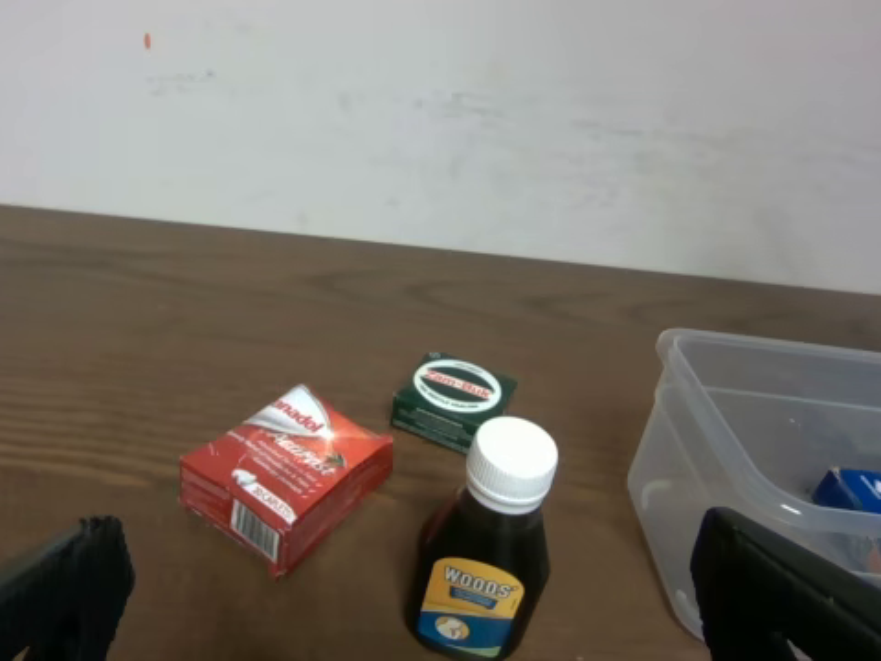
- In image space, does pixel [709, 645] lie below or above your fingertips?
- Pixel [709, 645] appears below the fingertips in the image.
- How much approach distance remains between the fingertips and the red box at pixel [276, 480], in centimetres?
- Approx. 15.0 centimetres.
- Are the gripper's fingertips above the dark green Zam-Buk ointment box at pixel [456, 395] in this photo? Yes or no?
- No.
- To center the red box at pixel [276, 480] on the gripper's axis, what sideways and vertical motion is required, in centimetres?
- You'd move 5.7 centimetres left and 11.4 centimetres down.
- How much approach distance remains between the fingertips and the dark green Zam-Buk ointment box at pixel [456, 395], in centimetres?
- Approx. 24.4 centimetres.
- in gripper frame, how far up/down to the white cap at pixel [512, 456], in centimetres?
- Shift 5.6 centimetres down.
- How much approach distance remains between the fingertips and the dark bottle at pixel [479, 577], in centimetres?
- Approx. 8.9 centimetres.
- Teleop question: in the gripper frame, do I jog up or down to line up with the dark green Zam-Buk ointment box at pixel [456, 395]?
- The gripper should go down.
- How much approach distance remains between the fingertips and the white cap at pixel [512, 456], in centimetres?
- Approx. 9.4 centimetres.
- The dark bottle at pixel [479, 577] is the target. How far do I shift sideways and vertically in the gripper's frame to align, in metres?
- Shift 0.031 metres right and 0.108 metres down.
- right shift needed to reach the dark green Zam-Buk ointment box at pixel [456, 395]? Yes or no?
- yes
